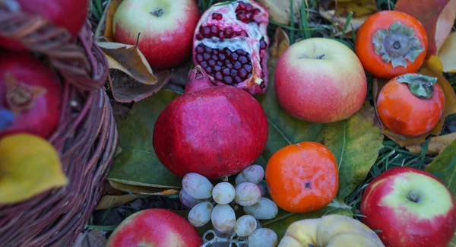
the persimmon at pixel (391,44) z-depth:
52.2 centimeters
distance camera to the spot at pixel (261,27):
54.0 centimeters
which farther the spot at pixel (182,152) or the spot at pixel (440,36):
the spot at pixel (440,36)
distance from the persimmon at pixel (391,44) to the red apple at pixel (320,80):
7.7 centimeters
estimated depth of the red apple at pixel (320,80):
49.2 centimeters
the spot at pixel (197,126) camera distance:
45.3 centimeters
